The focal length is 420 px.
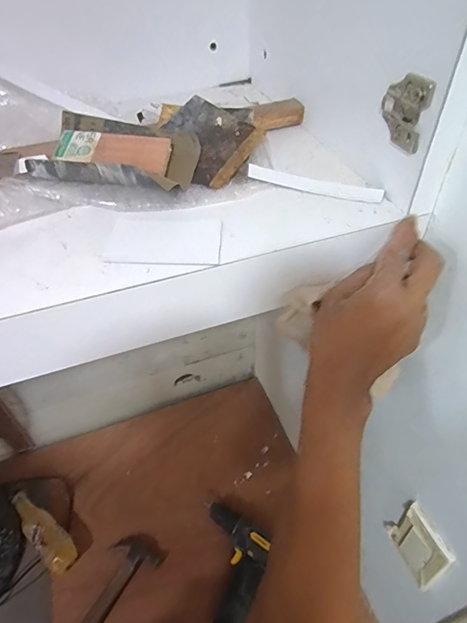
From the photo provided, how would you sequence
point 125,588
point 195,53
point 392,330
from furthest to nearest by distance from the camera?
point 125,588 > point 195,53 > point 392,330

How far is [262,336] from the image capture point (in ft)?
3.37

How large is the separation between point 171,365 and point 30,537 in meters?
0.46

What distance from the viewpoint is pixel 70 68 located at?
535mm

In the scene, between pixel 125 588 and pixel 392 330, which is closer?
pixel 392 330

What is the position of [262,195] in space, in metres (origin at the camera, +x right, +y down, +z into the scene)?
(0.027, -0.110, 0.394)

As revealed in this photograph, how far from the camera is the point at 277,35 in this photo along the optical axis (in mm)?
559

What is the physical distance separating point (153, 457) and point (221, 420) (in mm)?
186

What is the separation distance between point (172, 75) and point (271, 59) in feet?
0.46

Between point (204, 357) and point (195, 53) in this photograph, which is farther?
point (204, 357)

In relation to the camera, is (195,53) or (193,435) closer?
(195,53)

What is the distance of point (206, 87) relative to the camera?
59.1cm

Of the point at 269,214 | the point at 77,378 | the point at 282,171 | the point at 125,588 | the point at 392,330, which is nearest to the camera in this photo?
the point at 392,330

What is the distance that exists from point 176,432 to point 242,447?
6.80 inches

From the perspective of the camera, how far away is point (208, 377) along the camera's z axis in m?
1.13

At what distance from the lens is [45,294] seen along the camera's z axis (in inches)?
11.95

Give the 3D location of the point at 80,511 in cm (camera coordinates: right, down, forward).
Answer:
(-34.1, 44.7, 92.9)

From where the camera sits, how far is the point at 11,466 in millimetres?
1025

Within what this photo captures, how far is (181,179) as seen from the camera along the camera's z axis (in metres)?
0.39

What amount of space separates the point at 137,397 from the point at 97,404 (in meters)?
0.10

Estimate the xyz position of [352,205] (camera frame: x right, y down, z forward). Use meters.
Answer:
(0.109, -0.096, 0.378)

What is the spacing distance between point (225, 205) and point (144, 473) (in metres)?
0.79

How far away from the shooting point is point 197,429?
1.04 m
